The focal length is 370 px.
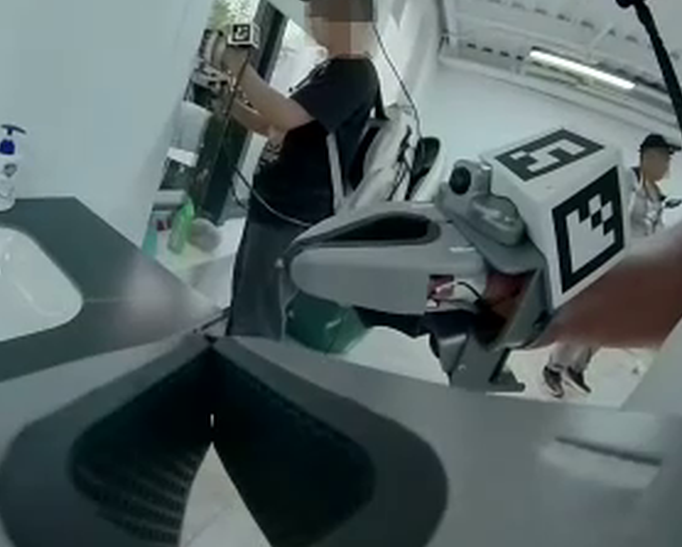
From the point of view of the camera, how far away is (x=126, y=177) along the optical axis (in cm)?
82.1

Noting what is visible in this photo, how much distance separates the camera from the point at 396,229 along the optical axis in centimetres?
23.9

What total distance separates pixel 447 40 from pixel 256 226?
432.1 cm

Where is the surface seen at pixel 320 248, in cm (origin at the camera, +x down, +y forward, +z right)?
(-1.3, 19.9, -1.1)

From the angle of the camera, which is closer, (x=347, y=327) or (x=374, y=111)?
(x=374, y=111)

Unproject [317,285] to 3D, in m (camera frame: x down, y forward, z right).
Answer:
(0.007, 0.200, -0.012)

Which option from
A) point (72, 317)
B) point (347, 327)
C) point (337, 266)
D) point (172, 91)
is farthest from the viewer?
point (347, 327)

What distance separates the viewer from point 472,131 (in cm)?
432.8

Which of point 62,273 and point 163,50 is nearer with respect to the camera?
point 62,273

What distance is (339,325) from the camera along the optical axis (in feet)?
6.742

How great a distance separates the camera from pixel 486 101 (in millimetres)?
4238

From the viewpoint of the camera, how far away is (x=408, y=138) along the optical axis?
3.717 feet

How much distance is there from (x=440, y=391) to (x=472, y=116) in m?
4.843

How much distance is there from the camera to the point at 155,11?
0.633 m

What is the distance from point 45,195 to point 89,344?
1.545ft

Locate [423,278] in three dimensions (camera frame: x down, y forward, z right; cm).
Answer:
(0.3, 19.9, 4.1)

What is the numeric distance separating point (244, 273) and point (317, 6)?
82.6cm

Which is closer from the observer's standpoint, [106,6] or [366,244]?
[366,244]

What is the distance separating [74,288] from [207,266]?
101.1 cm

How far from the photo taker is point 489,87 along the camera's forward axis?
419.2cm

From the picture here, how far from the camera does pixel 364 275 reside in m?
0.197

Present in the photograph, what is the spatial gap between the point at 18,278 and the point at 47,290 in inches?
3.39

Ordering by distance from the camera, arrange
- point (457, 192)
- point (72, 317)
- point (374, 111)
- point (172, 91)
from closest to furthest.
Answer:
point (457, 192) < point (72, 317) < point (172, 91) < point (374, 111)
